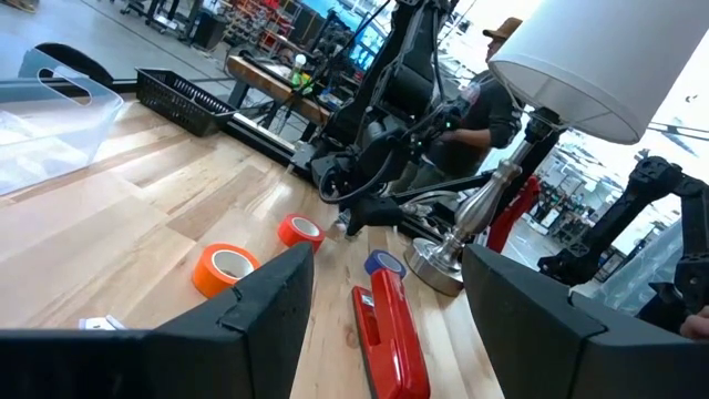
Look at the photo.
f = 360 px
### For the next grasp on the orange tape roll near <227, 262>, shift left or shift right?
Left

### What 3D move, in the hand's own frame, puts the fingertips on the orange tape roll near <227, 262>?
Left: 14.3 cm, down: 12.6 cm, forward: 22.5 cm

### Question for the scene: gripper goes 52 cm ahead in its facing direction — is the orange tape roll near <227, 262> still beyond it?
No

